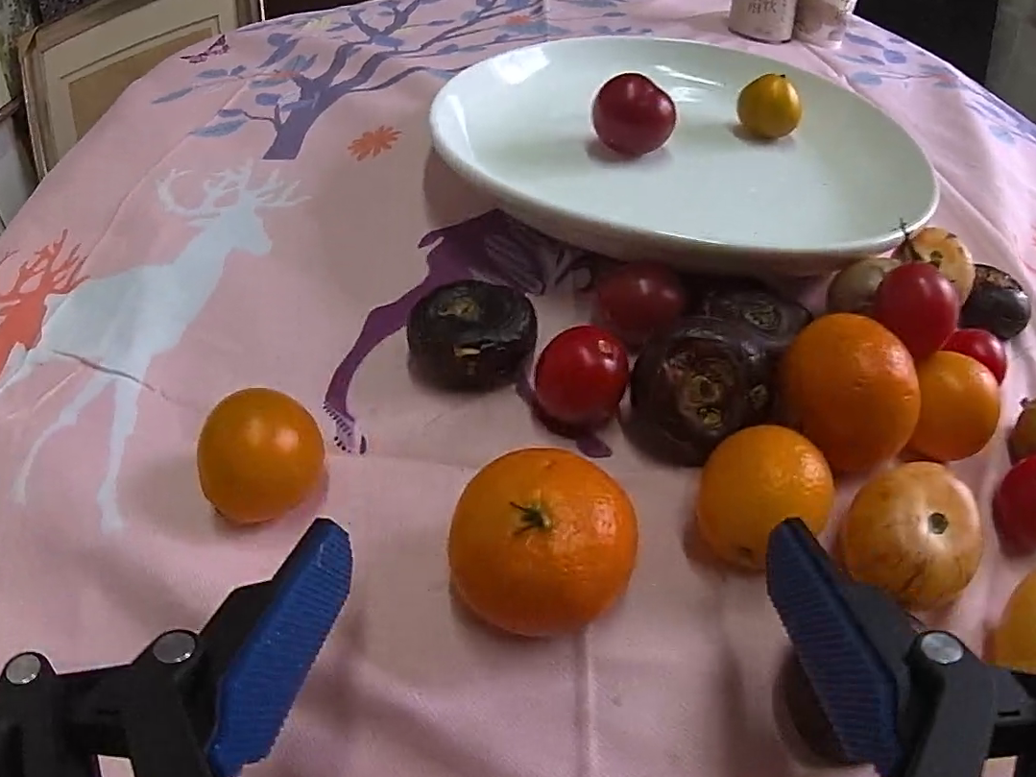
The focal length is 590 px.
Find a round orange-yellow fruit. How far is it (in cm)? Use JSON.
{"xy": [765, 477], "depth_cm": 13.5}
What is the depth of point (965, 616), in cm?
12.9
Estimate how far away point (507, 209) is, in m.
0.215
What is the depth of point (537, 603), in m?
0.120
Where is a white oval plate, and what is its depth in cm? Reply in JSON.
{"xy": [717, 200], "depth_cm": 26.0}
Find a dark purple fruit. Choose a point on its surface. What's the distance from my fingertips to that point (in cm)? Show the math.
Where the fingertips would meet: pixel (556, 525), depth: about 13.1 cm
Dark purple fruit: pixel (471, 334), depth: about 18.0 cm
Forward = object depth - fingertip depth = 18.0 - 13.1 = 4.9 cm
Right of the fingertips: about -2.6 cm
Down from the fingertips: about -4.6 cm
Total distance = sqrt(forward^2 + right^2 + down^2) = sqrt(4.9^2 + (-2.6)^2 + (-4.6)^2) = 7.2 cm
